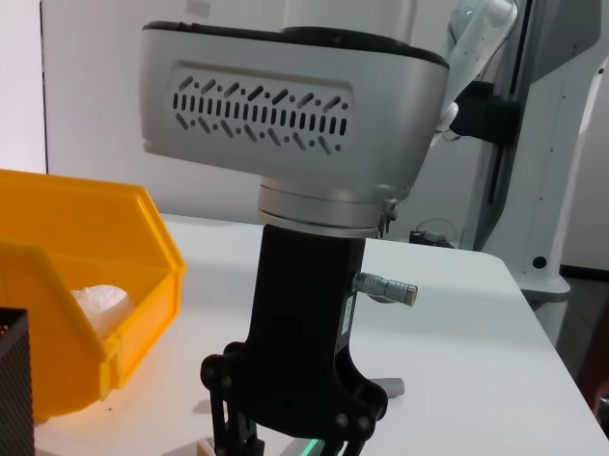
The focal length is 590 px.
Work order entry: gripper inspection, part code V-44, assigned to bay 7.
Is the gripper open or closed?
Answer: It appears to be open.
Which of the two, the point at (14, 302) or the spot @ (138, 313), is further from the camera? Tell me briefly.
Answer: It would be the spot @ (138, 313).
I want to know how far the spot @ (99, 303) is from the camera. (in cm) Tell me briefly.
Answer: 41.3 cm.
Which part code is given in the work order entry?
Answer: The part code given is V-44.
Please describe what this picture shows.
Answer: The picture shows a silver and black robotic gripper above a white table, with a yellow plastic bin at the left and another white robotic arm in the background.
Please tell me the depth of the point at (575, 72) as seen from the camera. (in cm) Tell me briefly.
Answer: Looks like 174.2 cm.
